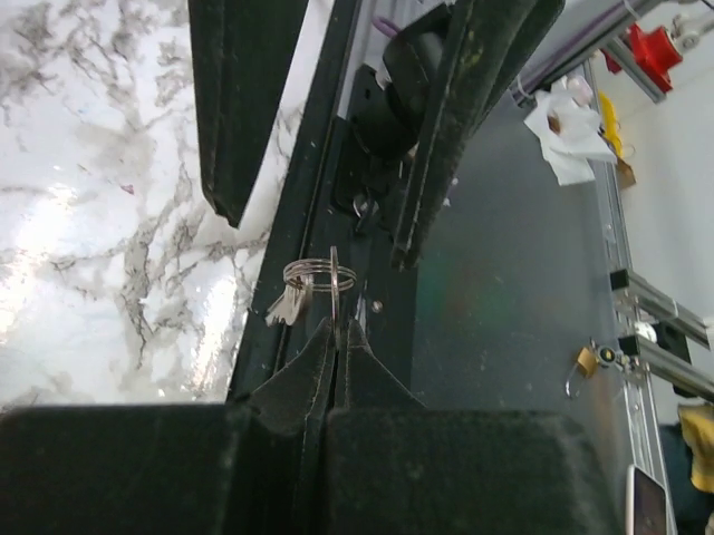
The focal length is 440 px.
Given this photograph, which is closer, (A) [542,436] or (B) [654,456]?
(A) [542,436]

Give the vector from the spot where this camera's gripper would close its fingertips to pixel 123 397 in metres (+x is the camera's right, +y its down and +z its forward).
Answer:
(-0.140, 0.058, 0.119)

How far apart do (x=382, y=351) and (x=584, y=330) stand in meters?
0.354

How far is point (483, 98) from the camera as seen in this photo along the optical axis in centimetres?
6.7

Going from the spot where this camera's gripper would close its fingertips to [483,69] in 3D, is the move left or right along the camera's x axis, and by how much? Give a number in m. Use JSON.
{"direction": "right", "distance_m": 0.025}

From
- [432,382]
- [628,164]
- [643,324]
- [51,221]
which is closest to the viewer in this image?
[51,221]

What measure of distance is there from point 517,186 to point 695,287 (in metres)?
1.965

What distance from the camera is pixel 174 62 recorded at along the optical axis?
0.364m

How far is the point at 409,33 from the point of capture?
34.9 cm

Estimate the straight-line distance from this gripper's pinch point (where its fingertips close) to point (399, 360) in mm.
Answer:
258

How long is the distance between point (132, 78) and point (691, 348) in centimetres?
94.8

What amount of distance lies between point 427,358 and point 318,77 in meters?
0.310

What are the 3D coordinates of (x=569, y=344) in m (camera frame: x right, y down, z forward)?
(0.272, 0.094, 0.564)

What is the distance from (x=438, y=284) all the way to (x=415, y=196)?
389 millimetres

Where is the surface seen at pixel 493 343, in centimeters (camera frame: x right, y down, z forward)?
(14.6, 7.8, 47.7)

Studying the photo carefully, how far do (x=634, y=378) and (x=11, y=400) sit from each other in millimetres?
715

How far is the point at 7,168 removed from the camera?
0.888 ft

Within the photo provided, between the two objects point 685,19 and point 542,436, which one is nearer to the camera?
point 542,436

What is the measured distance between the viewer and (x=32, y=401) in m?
0.242

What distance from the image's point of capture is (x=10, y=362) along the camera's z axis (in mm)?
242

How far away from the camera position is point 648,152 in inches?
97.06

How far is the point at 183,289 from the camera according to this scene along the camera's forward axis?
1.015 ft

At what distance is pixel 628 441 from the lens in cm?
57.2

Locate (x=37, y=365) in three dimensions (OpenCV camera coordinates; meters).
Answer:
(-0.186, 0.053, 0.248)

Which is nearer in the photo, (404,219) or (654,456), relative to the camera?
(404,219)

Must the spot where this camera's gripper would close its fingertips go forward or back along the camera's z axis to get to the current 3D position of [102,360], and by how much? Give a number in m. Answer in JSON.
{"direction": "forward", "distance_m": 0.118}

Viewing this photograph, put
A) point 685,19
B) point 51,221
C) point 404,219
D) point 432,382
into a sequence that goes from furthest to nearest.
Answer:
1. point 685,19
2. point 432,382
3. point 51,221
4. point 404,219
